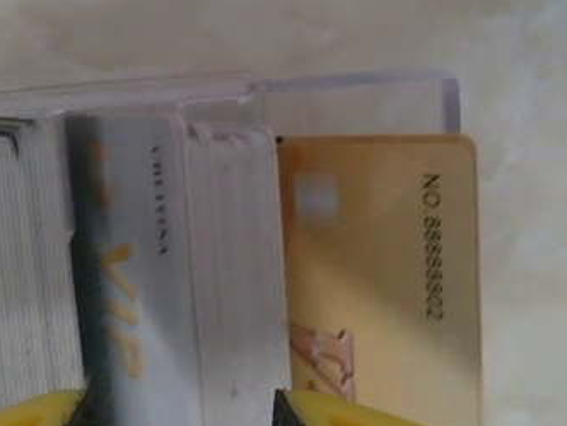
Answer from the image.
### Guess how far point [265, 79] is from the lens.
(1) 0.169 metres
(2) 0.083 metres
1

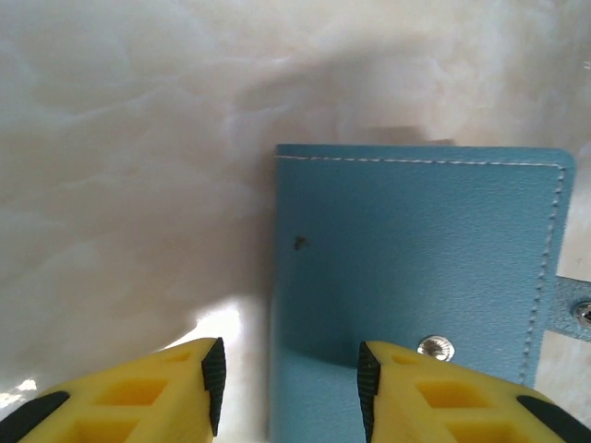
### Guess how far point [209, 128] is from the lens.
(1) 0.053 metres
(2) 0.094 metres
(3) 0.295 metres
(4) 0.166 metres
2

